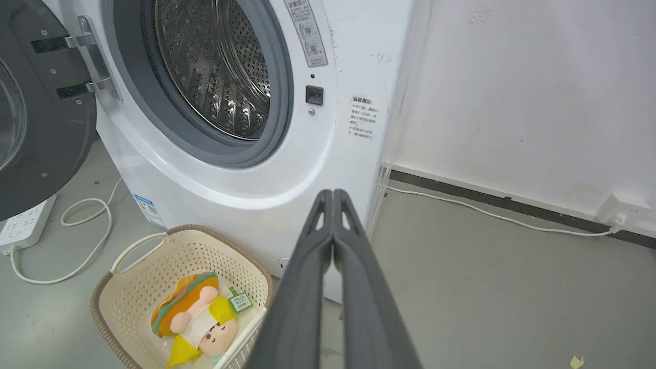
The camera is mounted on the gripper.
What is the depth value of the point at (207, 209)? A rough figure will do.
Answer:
55 cm.
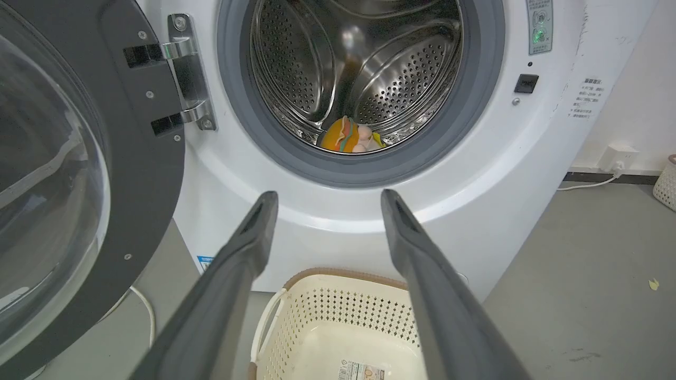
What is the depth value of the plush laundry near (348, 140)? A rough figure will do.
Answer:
53 cm.
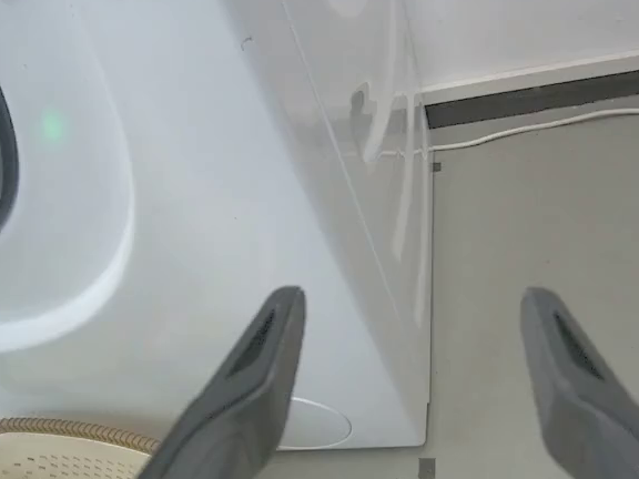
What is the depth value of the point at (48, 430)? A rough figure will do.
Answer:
50 cm.
